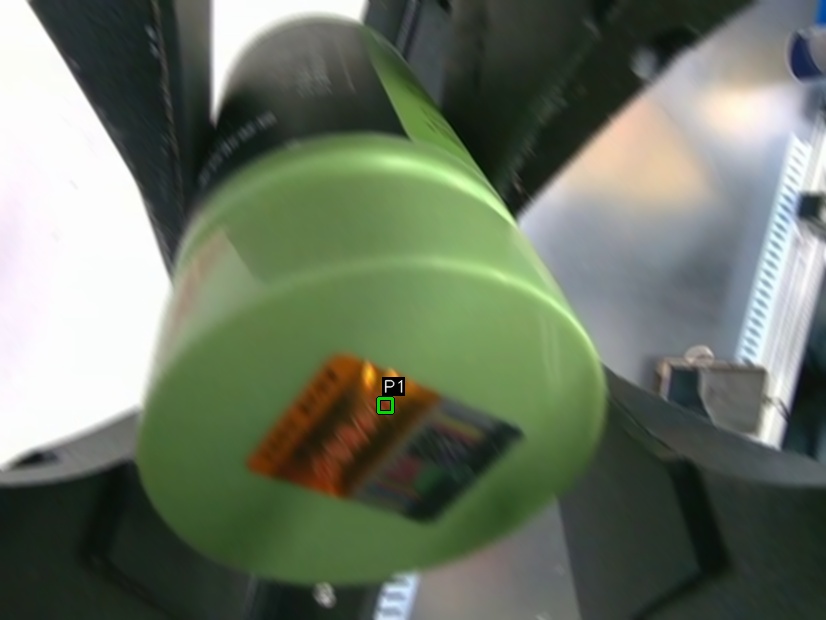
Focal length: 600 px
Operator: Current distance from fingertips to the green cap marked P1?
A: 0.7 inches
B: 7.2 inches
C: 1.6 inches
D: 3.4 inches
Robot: D: 3.4 inches
